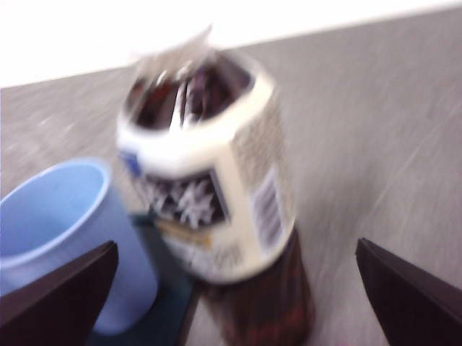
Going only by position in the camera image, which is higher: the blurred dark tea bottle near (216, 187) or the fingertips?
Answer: The blurred dark tea bottle near (216, 187).
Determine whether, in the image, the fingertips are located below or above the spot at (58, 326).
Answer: Above.
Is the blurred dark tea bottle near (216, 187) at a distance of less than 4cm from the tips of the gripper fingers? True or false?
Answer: True.
